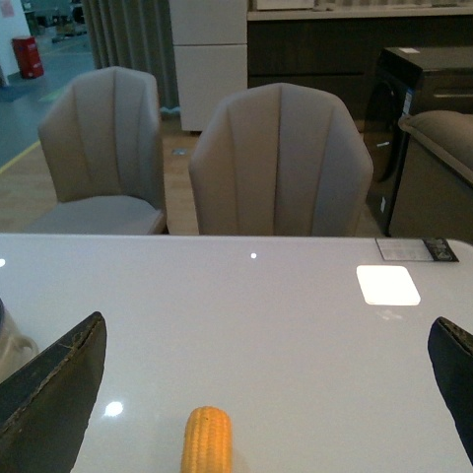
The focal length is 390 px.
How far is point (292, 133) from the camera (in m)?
1.003
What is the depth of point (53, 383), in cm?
7.5
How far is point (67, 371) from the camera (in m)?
0.079
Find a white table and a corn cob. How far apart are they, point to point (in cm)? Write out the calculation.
White table: pixel (313, 373), depth ≈ 51.1 cm
Corn cob: pixel (207, 440), depth ≈ 36.7 cm
Offset in the image plane ≈ 13.0 cm
Depth offset = 51.1 − 36.7 = 14.4 cm
Total distance = √(offset in the image plane² + depth offset²) = √(13.0² + 14.4²) = 19.4 cm
